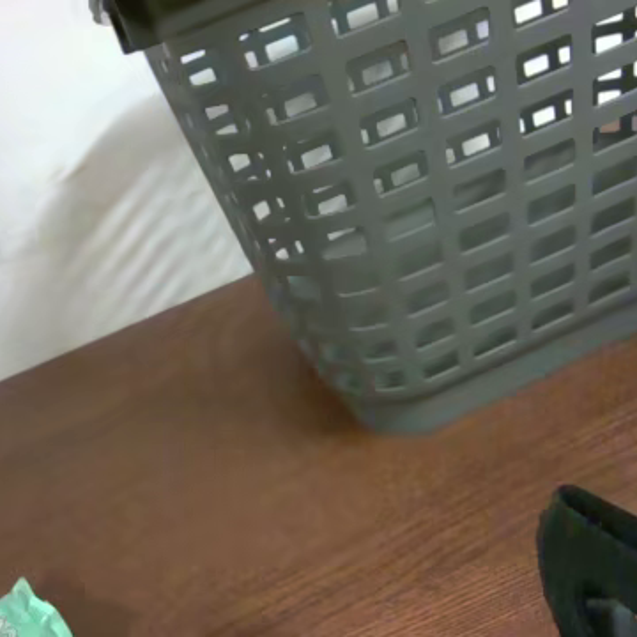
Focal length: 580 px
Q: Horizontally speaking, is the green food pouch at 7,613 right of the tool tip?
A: No.
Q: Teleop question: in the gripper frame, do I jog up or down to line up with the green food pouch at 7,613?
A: Down.
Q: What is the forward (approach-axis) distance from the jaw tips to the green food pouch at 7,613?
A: Around 139mm.
